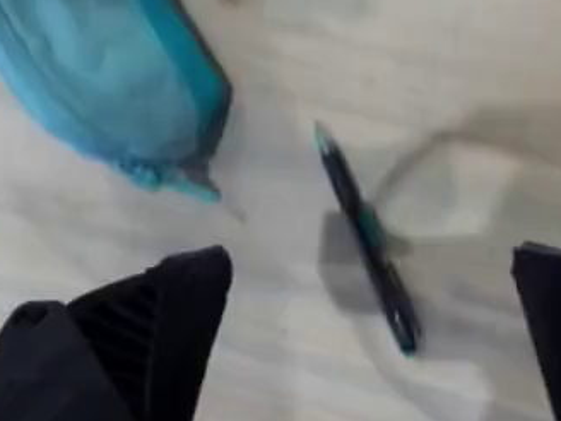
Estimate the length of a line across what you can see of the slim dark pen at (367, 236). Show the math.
Physical size: about 14.2 cm
Edge pixels: (321, 125), (416, 351)
Apparent size = sqrt((416 - 321)^2 + (351 - 125)^2) = 245 px
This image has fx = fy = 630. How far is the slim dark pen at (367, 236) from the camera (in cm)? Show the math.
Depth = focal length * physical size / apparent size = 630 * 14.2 / 245 = 36.5 cm
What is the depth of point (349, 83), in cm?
35.7
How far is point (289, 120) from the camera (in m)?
0.365
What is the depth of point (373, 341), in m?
0.373
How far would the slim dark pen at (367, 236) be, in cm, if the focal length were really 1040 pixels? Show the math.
Depth = focal length * physical size / apparent size = 1040 * 14.2 / 245 = 60.3 cm
